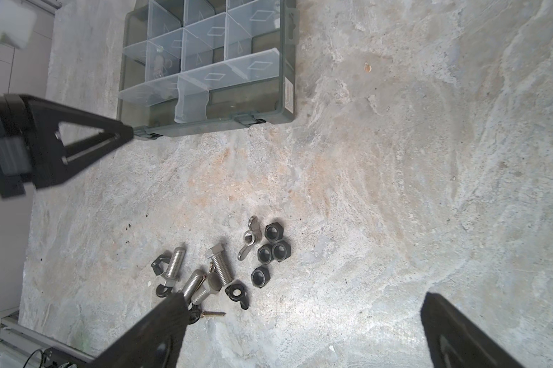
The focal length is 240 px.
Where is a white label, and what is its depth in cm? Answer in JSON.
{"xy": [287, 85], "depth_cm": 28.4}
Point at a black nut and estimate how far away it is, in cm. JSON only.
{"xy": [261, 274], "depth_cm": 31.3}
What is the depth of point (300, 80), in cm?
31.8
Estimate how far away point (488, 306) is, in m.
0.22
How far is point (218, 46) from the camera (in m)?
0.36
